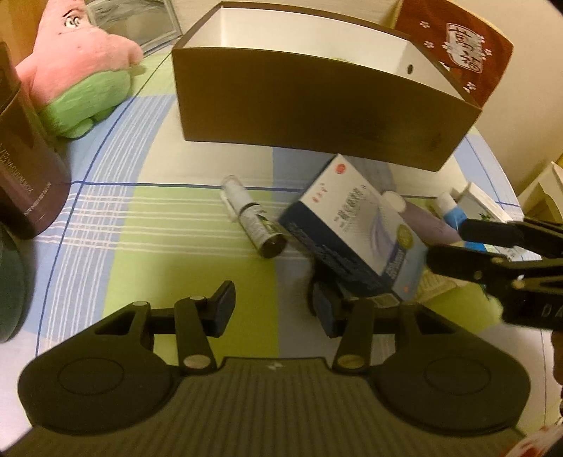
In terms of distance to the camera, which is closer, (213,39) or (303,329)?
(303,329)

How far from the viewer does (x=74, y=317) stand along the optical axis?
0.17 metres

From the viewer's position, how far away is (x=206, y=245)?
224 mm

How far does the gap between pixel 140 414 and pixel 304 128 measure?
0.28m

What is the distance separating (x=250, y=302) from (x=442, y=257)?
5.75 inches

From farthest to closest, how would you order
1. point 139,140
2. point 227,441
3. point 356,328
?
1. point 139,140
2. point 356,328
3. point 227,441

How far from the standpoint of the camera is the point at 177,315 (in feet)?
0.28

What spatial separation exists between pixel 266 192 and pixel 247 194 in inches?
1.09

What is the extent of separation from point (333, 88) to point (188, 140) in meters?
0.17

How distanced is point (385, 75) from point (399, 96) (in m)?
0.03

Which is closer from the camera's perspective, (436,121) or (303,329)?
(303,329)

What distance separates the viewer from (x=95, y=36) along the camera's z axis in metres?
0.20

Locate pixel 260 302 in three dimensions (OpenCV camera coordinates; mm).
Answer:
(-12, 63, 205)

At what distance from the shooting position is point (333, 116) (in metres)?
0.25

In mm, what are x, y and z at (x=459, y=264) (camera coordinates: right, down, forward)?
(109, 25, 127)

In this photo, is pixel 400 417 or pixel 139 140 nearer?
pixel 400 417

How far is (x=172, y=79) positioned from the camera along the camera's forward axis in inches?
14.15

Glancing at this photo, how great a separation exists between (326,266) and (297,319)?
0.05 meters

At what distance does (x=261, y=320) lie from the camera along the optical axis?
196mm

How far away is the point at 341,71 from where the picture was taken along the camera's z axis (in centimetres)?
20.6

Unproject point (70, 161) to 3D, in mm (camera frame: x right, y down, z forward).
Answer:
(-259, -78, 253)

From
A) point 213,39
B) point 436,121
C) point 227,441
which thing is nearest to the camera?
point 227,441

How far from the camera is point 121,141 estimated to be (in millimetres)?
278
